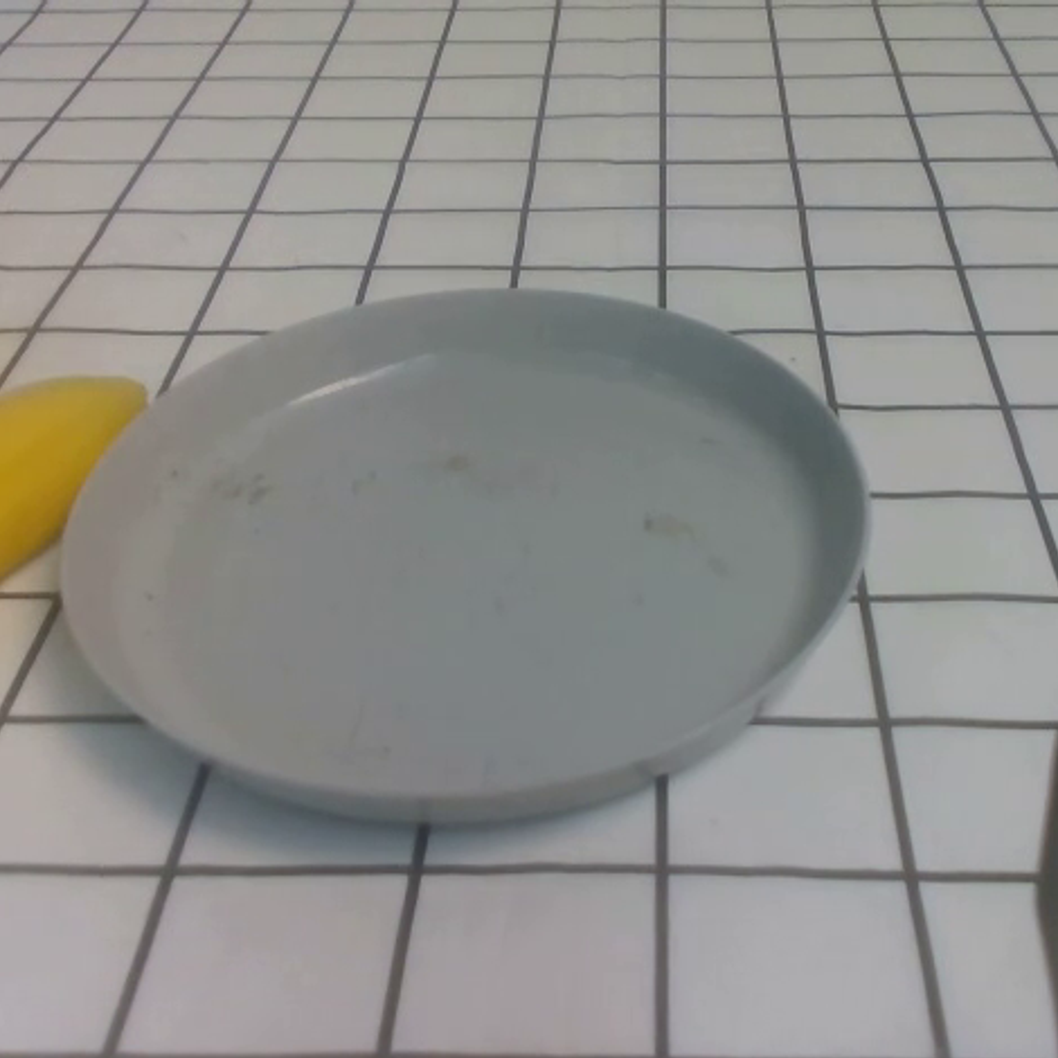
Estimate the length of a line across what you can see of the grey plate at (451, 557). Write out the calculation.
Actual size ≈ 19.2 cm
Opposite edges: (64, 556), (861, 556)
Size in pixels = 861 − 64 = 797 px
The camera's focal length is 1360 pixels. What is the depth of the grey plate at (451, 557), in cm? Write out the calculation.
Depth = focal length × actual size / size in pixels = 1360 × 19.2 / 797 = 32.8 cm
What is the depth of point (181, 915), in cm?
27.4
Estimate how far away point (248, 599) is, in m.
0.340
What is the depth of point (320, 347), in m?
0.404
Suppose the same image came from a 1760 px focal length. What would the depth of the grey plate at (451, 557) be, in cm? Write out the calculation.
Depth = focal length × actual size / size in pixels = 1760 × 19.2 / 797 = 42.4 cm
